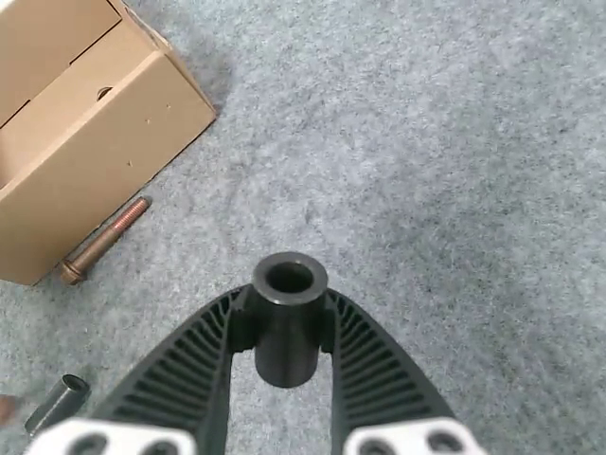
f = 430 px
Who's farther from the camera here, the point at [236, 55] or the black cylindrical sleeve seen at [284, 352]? Probably the point at [236, 55].
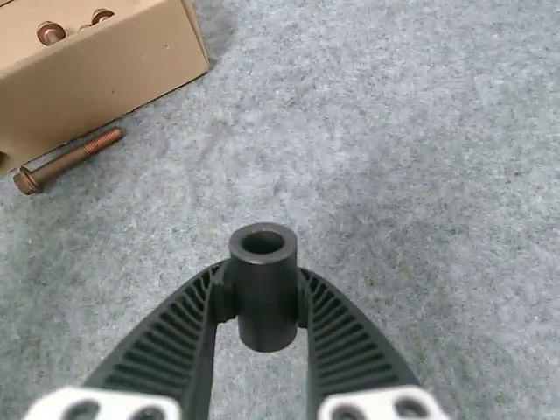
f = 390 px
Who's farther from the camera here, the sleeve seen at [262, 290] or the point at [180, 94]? Probably the point at [180, 94].
